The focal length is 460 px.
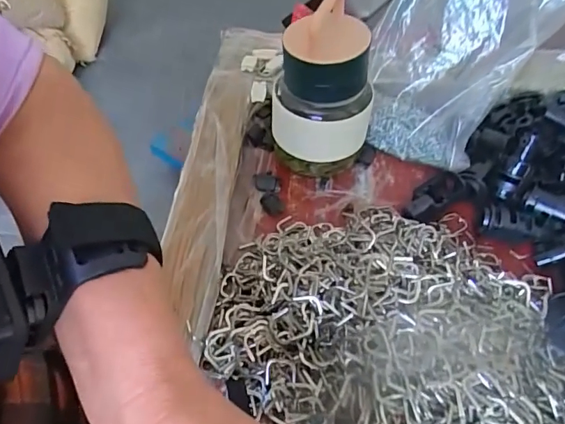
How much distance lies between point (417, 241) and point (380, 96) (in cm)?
17.1

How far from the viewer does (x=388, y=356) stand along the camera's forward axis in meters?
0.239

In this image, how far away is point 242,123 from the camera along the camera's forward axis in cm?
40.9

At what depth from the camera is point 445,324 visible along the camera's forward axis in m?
0.253

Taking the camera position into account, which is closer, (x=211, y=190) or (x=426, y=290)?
(x=426, y=290)

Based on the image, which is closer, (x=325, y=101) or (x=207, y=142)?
(x=325, y=101)

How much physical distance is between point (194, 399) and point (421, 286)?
0.535 ft

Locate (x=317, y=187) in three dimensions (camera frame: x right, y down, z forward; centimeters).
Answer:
(2.9, -2.1, 38.4)

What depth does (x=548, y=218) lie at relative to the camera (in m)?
0.348

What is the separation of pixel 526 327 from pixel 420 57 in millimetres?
222

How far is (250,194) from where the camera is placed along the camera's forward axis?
14.55 inches

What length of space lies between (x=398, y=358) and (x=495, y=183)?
0.621 feet

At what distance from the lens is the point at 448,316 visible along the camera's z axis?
0.837 ft

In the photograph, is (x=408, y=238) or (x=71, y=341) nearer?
(x=71, y=341)

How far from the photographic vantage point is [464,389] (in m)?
0.235

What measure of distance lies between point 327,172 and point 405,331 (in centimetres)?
16.8

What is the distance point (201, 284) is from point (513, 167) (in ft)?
0.823

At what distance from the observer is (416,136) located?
1.299 feet

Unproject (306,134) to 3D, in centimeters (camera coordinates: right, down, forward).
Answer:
(1.7, -5.7, 33.6)

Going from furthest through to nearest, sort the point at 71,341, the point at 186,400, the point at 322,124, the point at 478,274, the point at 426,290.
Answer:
1. the point at 322,124
2. the point at 478,274
3. the point at 426,290
4. the point at 71,341
5. the point at 186,400

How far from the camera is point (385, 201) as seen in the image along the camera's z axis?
1.236ft

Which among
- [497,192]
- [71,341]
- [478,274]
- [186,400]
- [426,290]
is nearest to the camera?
[186,400]

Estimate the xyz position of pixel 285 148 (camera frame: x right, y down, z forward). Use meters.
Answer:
(0.002, -0.050, 0.361)
